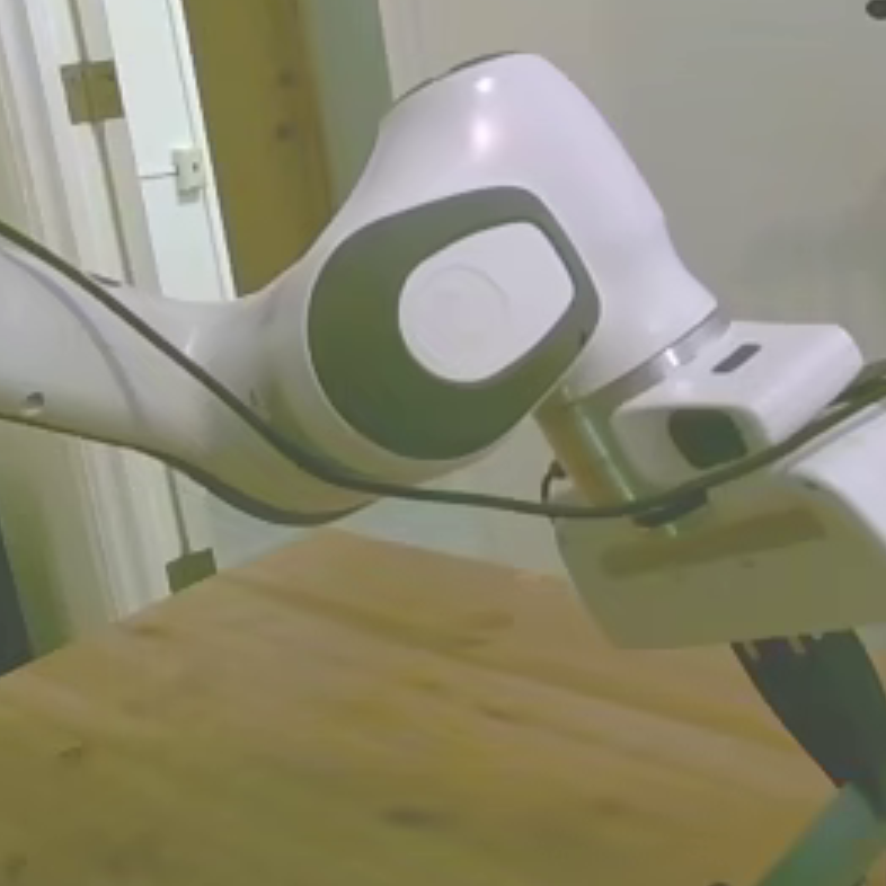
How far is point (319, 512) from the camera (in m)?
0.538
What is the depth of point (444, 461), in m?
0.455
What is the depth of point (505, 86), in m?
0.493
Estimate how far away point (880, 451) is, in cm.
46.5
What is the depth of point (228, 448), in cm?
51.7
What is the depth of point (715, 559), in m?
0.532
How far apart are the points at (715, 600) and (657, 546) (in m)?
0.033
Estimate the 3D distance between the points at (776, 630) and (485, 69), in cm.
24.9
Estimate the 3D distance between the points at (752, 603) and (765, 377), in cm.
10.8
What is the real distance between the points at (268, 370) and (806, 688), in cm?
25.4
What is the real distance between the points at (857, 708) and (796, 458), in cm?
13.4
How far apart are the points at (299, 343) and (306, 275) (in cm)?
2.4
